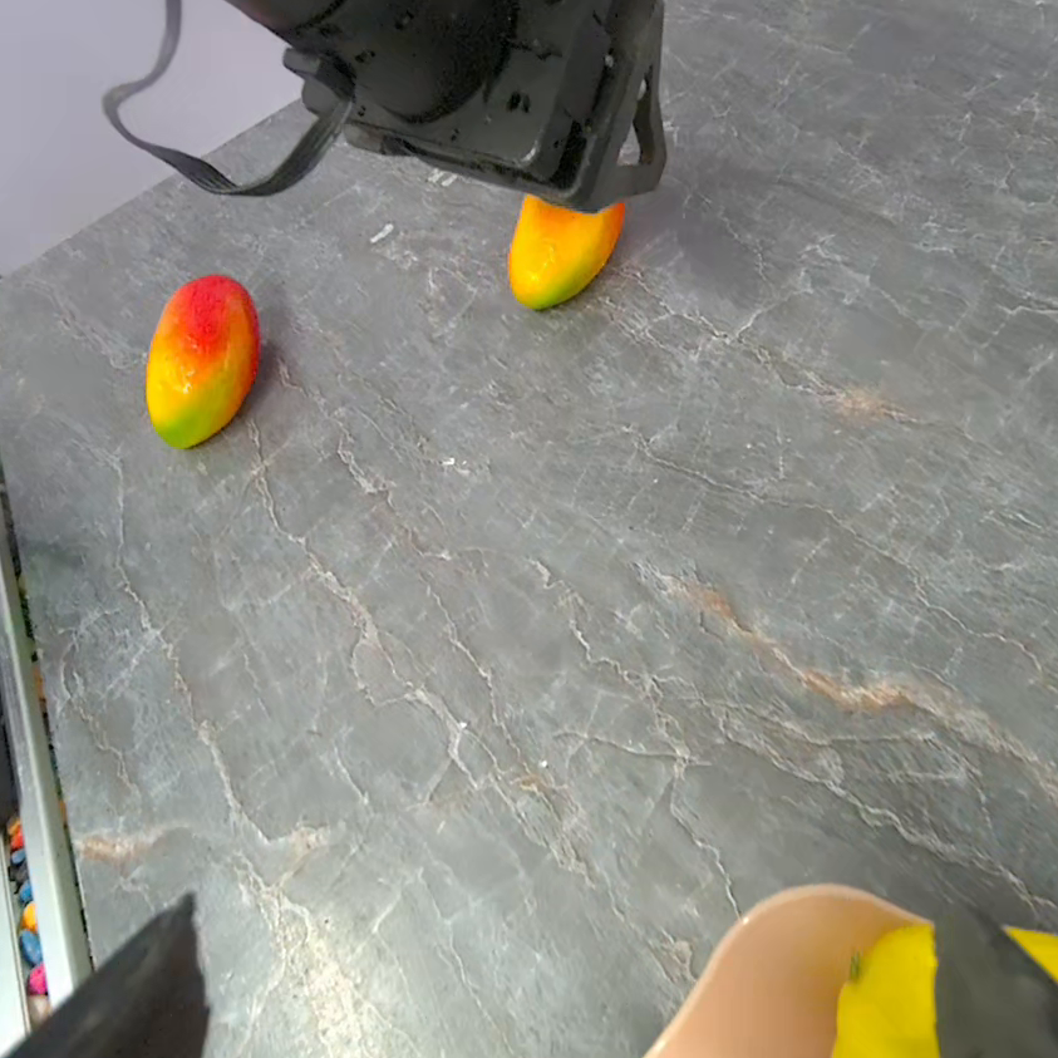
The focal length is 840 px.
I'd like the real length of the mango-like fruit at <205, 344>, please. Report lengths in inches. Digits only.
3.2
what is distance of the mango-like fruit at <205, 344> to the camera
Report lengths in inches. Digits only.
15.6
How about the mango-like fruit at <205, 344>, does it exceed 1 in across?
yes
